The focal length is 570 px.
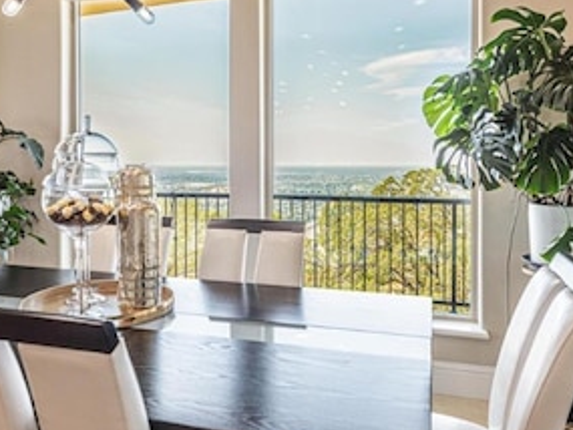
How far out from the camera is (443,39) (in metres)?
3.23

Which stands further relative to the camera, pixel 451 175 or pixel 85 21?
pixel 85 21

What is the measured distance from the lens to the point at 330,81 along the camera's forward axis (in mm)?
3436

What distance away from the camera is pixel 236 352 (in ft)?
5.11

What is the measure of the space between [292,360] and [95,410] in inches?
24.7

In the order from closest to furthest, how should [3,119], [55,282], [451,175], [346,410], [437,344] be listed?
[346,410] → [55,282] → [451,175] → [437,344] → [3,119]

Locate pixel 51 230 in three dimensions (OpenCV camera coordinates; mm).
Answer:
(-1661, 97, 3948)

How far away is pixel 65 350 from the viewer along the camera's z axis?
0.96 meters

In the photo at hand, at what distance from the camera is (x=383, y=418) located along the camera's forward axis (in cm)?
120

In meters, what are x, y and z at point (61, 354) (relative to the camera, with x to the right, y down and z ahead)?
(-0.38, 0.23, 0.97)

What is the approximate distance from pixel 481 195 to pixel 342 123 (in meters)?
0.90

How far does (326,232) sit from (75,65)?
2110mm

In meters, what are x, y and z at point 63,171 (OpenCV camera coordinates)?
(-0.79, -0.16, 1.96)

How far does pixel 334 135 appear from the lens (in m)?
3.49

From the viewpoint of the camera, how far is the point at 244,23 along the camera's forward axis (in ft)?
11.2

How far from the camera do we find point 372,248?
12.1 feet

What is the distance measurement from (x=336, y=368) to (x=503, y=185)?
77.1 inches

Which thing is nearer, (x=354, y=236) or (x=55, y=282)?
(x=55, y=282)

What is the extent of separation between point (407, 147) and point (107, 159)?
1.97m

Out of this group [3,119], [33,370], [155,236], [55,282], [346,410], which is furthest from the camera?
[3,119]

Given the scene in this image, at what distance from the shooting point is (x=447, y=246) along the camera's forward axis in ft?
11.6

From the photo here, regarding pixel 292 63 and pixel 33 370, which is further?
pixel 292 63

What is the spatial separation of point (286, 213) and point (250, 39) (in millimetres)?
1124
